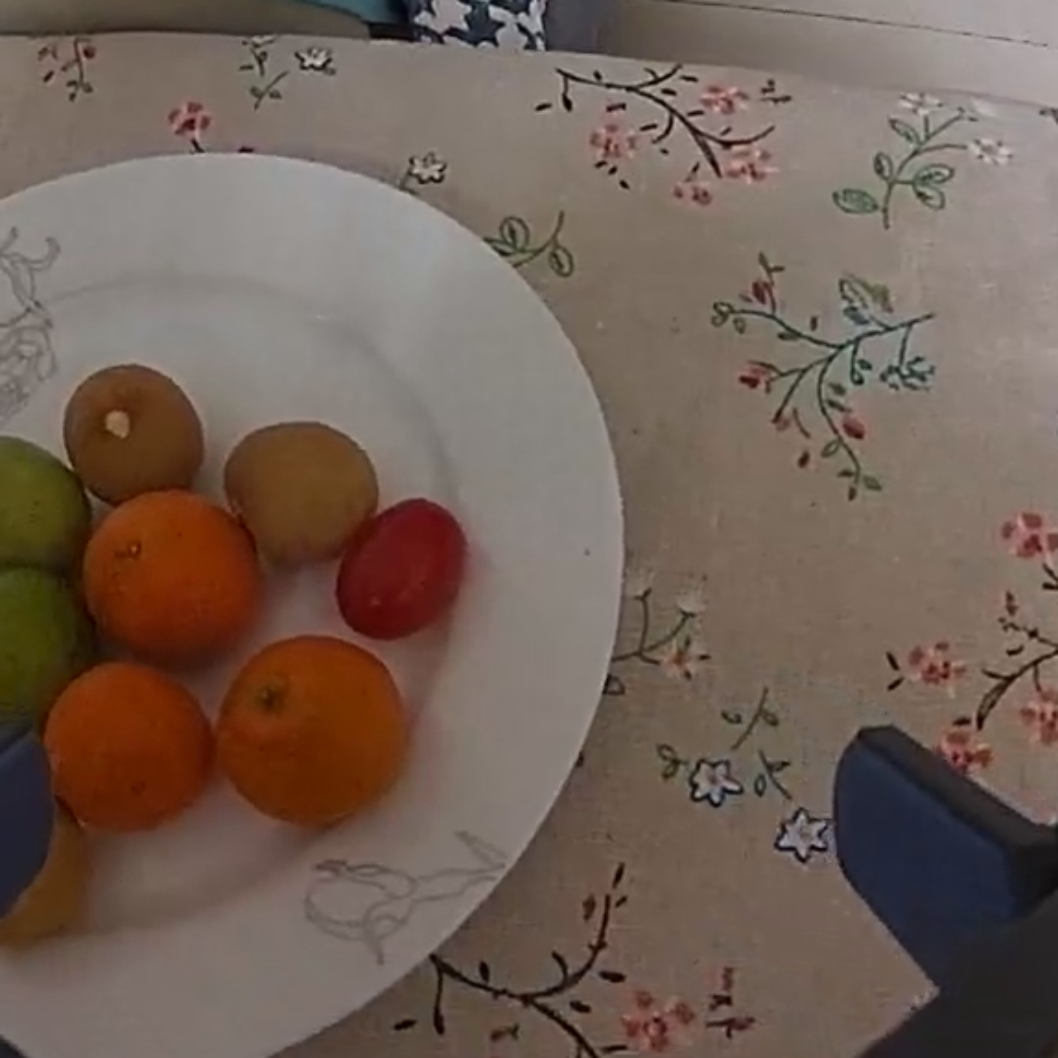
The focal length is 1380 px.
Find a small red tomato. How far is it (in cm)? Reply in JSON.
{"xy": [404, 566], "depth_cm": 24.2}
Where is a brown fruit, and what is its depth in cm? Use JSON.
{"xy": [301, 483], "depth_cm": 24.8}
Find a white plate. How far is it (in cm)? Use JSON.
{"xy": [301, 292], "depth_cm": 29.4}
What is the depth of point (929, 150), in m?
0.297
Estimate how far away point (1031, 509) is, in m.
0.250
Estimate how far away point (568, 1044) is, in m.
0.214
